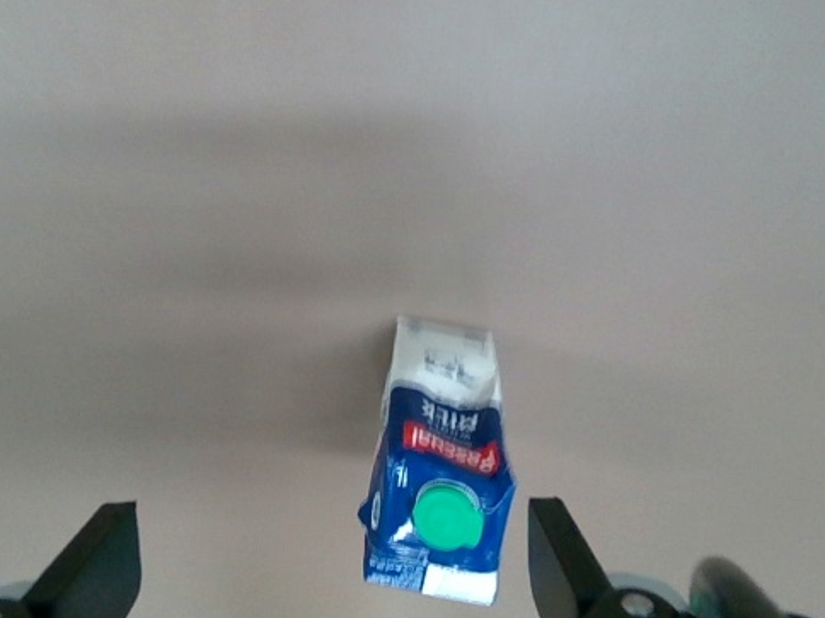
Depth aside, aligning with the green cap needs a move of 4.9 centimeters to the right and 8.8 centimeters down.
